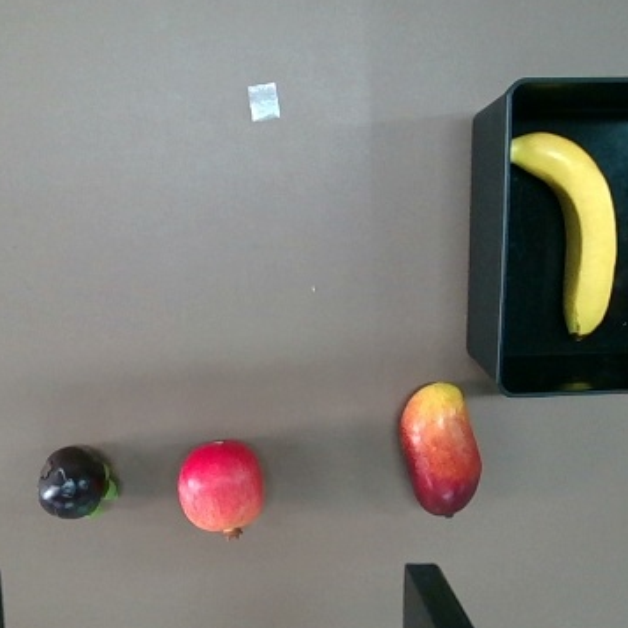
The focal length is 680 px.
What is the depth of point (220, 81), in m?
0.582
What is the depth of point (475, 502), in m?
0.653
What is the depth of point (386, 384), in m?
0.631
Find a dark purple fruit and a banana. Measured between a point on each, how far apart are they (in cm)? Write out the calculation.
Dark purple fruit: at (74, 484), depth ~ 58.5 cm
Banana: at (547, 157), depth ~ 56.9 cm
Gap in the image plane ~ 48.7 cm
Depth gap = 58.5 - 56.9 = 1.6 cm
Total distance = sqrt(gap in the image plane**2 + depth gap**2) = sqrt(48.7**2 + 1.6**2) = 48.7 cm
